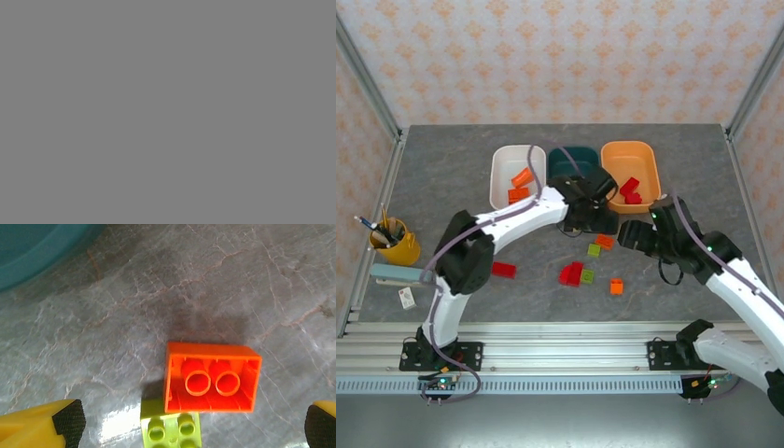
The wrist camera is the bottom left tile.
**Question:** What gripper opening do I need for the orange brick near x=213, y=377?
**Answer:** 48 mm.

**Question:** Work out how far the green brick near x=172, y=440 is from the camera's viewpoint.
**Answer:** 129 mm.

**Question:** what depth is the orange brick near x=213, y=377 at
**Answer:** 126 mm.

